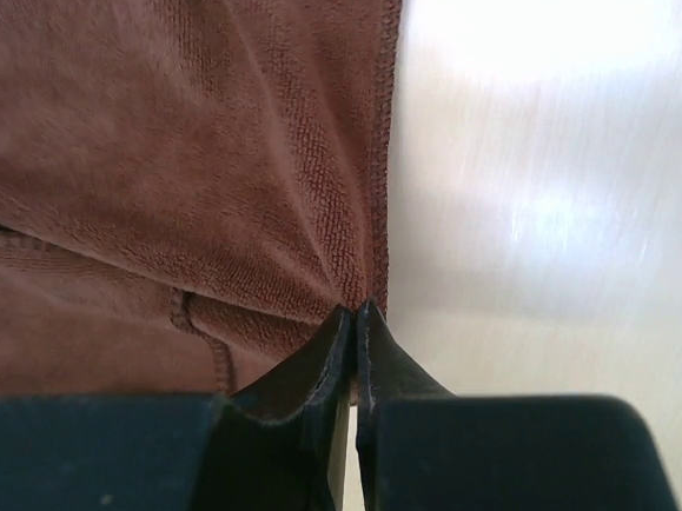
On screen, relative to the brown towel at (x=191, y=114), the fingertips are lower.
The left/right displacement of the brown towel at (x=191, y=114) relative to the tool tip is 58 mm left.
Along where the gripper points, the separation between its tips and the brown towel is 61 mm.
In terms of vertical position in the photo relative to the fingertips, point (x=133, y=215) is further up.
